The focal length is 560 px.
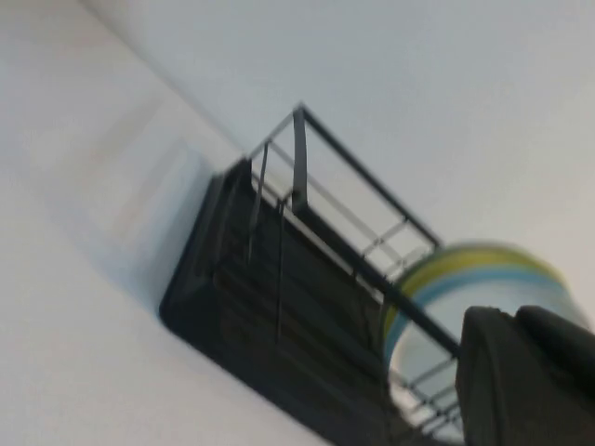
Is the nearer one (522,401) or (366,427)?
(522,401)

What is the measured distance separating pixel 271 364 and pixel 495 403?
1.076ft

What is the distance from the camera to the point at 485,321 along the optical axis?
0.104m

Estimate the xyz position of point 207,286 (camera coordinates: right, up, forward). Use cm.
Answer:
(-5.5, -3.7, 36.8)

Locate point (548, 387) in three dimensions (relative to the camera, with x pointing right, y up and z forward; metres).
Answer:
(0.037, -0.023, 0.081)

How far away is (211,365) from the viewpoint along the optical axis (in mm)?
384

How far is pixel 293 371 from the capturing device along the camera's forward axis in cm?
40.3

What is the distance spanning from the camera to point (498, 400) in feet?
0.254

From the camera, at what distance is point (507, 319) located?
0.351 ft

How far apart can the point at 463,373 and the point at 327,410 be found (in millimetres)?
316

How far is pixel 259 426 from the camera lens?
375 mm

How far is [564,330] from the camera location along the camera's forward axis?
101 millimetres

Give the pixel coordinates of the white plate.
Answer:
[423,348]

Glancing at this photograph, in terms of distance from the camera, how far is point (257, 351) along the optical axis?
390 mm
